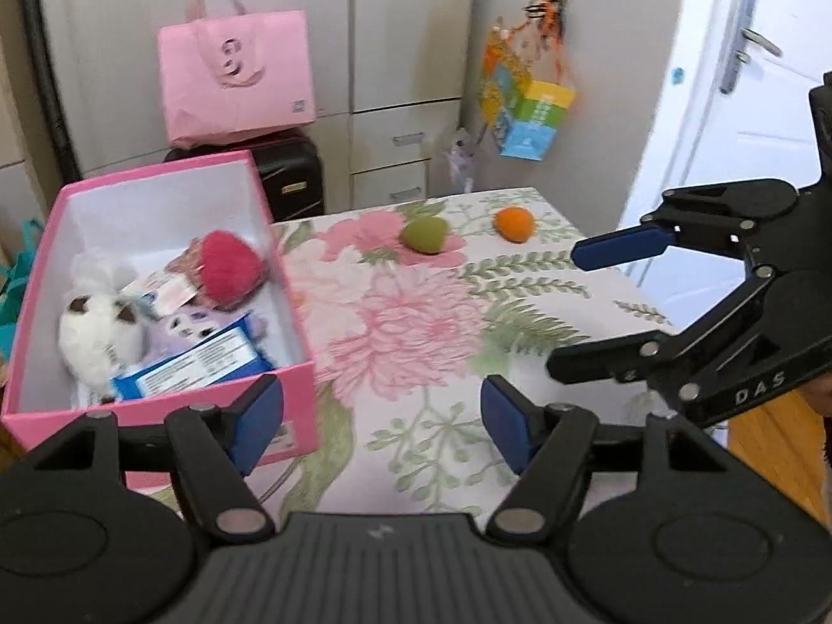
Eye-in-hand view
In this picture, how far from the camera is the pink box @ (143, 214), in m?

0.453

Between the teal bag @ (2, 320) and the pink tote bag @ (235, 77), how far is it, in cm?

73.7

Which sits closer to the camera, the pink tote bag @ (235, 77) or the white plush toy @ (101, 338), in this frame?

white plush toy

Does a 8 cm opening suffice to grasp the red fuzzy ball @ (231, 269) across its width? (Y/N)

Y

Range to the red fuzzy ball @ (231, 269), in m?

0.401

